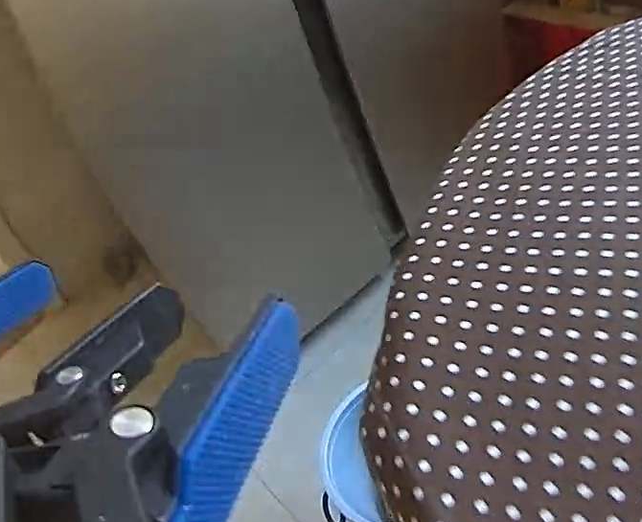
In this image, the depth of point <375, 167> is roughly 1.17 m.
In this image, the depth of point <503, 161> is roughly 0.32 m.
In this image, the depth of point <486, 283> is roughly 0.27 m.
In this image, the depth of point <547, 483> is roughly 0.19 m.
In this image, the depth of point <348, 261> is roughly 1.21 m.
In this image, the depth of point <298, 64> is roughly 0.95 m.
